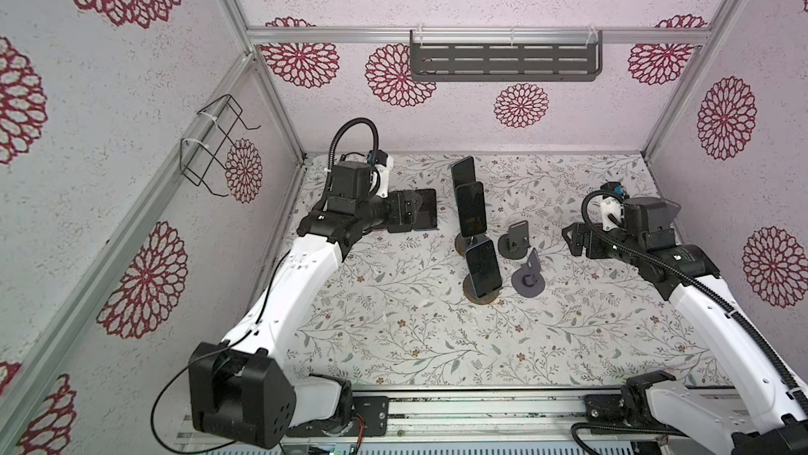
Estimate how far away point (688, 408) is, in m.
0.559
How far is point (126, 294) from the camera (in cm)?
62.5
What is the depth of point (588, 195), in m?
0.664
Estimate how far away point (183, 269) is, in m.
0.759
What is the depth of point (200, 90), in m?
0.810
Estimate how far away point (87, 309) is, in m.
0.528
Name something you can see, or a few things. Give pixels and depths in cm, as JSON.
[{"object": "front phone on wooden stand", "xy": [482, 262], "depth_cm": 82.6}, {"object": "tall black phone", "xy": [472, 210], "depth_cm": 95.0}, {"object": "rear black phone", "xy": [464, 171], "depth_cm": 100.5}, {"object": "wooden round stand", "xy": [490, 296], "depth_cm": 91.4}]
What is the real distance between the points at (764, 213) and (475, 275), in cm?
66.2
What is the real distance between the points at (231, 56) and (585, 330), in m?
1.093
